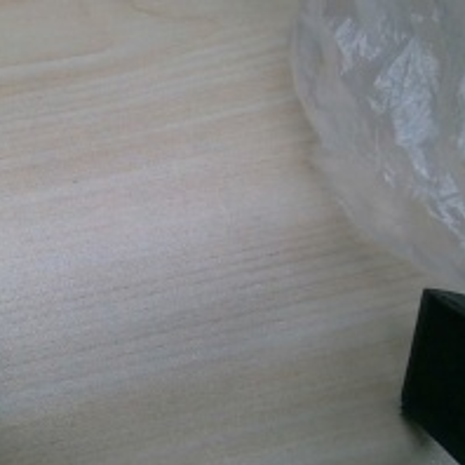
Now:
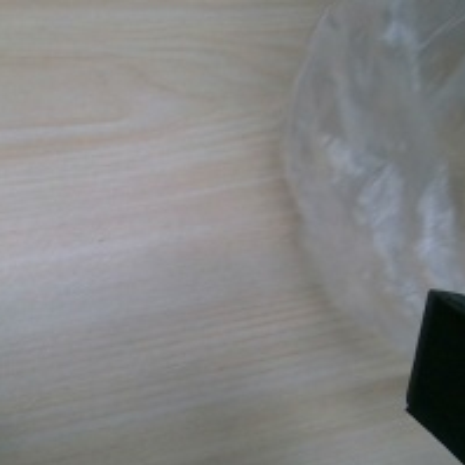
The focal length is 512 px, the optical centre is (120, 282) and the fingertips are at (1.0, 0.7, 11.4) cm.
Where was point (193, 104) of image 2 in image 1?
[188, 27]
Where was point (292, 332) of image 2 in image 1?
[306, 274]
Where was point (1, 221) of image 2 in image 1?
out of view
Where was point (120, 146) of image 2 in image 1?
[102, 79]
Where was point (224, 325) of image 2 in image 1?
[220, 268]
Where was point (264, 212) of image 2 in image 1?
[271, 138]
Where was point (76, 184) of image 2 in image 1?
[49, 122]
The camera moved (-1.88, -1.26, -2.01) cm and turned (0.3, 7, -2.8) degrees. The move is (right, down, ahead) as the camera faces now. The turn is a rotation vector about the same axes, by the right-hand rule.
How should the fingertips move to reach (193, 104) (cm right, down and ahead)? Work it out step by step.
Match in image 1: (188, 27)
Lens distortion: small
With the camera's turn undone = (188, 27) rotated by (-0.3, -7, 2.8) degrees = (137, 35)
Shift in y = 35 - 104 = -69 px
Pixels from centre = 35 - 282 = -247 px
Depth = (focal length × move down - pixels from centre × move ahead) / shift = (512 × (-1.26) - (-247) × (-2.01)) / (-69) = (-645.12 - 496.47) / (-69) = -1141.59 / (-69) = 16.5 cm
Right of the camera = (x - centre x) × depth / focal length = (193 - 120) × 16.5 / 512 = 2.4 cm
Down from the camera = (y - centre y) × depth / focal length = (104 - 282) × 16.5 / 512 = -5.7 cm
From the fingertips = (right, down, depth) - fingertips = (2.4, -5.7, 16.5) - (1.0, 0.7, 11.4) = (1.4, -6.4, 5.1) cm
Would the fingertips close on that exact spot? no
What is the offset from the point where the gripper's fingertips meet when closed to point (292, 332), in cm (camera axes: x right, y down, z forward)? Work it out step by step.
Match in image 1: (306, 274)
Lens distortion: small
With the camera's turn undone = (306, 274) rotated by (-0.3, -7, 2.8) degrees = (238, 284)
Shift in x = 238 - 292 = -54 px
Pixels from centre = 238 - 120 = 118 px
Depth = (focal length × move right - pixels from centre × move ahead) / shift = (512 × (-1.88) - 118 × (-2.01)) / (-54) = (-962.56 - (-237.18)) / (-54) = -725.38 / (-54) = 13.4 cm
Right of the camera = (x - centre x) × depth / focal length = (292 - 120) × 13.4 / 512 = 4.5 cm
Down from the camera = (y - centre y) × depth / focal length = (332 - 282) × 13.4 / 512 = 1.3 cm
From the fingertips = (right, down, depth) - fingertips = (4.5, 1.3, 13.4) - (1.0, 0.7, 11.4) = (3.5, 0.6, 2.0) cm
Would the fingertips close on that exact spot? no
